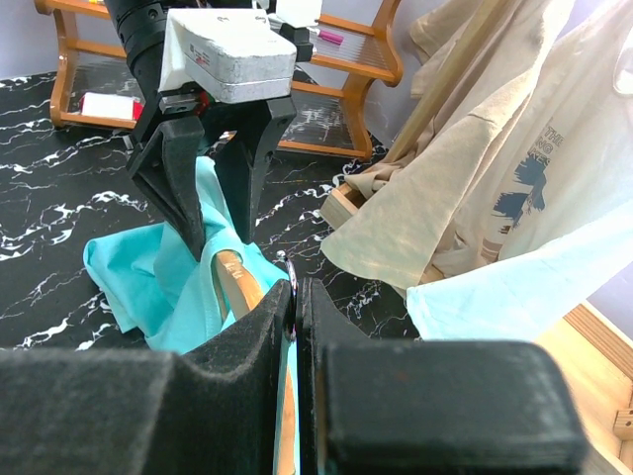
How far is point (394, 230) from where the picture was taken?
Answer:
The camera is 35.4 cm from point (394, 230).
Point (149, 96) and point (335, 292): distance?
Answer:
Best guess: 37.7 cm.
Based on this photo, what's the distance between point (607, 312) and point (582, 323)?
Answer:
My estimate is 5.8 cm.
